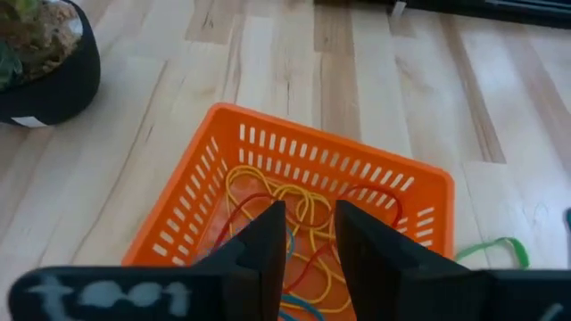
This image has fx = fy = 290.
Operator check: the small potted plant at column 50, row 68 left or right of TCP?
left
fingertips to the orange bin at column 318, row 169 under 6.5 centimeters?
no
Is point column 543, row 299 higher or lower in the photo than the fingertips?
lower
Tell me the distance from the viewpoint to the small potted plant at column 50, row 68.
18.3 centimeters
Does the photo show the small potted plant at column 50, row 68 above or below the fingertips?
above
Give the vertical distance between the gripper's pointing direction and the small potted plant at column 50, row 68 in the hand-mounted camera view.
up: 5.0 centimeters
